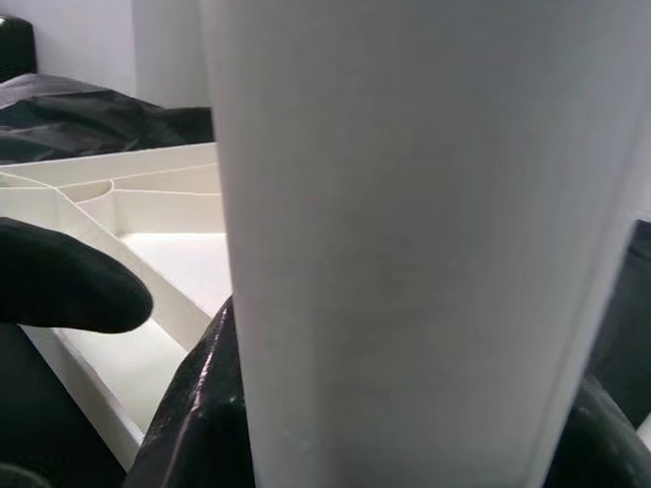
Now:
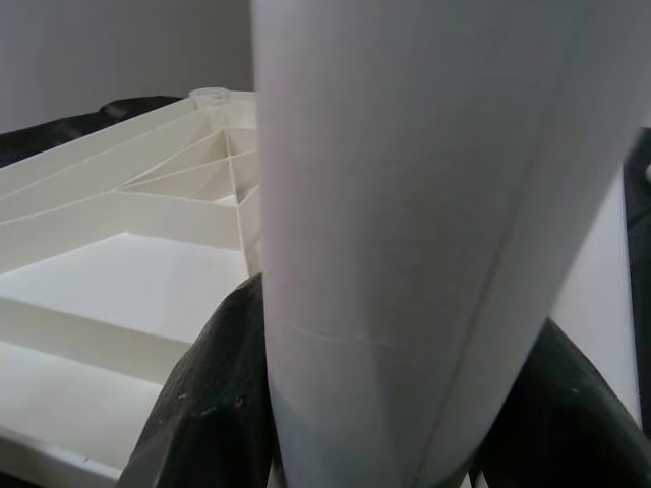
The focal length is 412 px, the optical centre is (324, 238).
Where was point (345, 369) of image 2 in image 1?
out of view
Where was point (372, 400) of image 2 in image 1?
out of view
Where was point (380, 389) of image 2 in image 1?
out of view
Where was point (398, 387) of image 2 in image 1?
out of view
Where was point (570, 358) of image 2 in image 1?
on the gripper
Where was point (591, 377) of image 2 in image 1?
on the gripper
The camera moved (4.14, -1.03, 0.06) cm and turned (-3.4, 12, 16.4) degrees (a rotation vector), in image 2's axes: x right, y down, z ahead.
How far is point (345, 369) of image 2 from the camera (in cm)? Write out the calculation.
Match in image 1: out of view, so can't triangulate
Depth ≈ 5.2 cm
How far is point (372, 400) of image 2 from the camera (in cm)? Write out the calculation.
Match in image 1: out of view, so can't triangulate
Depth ≈ 5.3 cm
